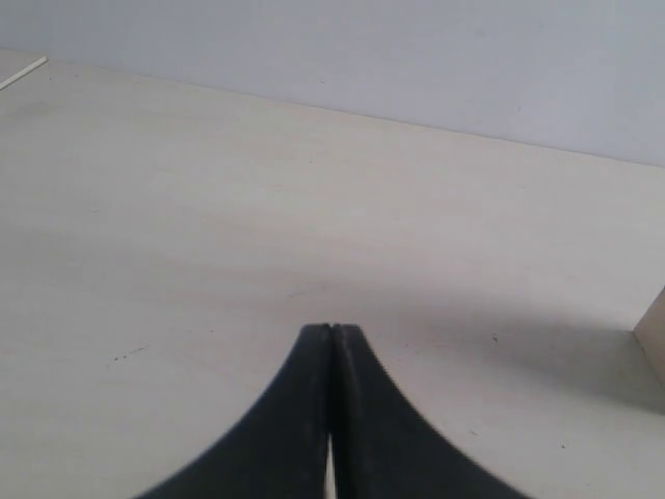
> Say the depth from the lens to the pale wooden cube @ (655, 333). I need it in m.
0.386 metres
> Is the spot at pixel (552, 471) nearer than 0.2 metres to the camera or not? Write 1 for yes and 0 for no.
0
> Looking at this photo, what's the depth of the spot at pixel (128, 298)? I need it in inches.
14.0 inches
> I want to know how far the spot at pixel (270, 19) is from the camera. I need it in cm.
61.2 centimetres
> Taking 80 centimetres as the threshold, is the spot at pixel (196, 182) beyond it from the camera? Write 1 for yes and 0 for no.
0
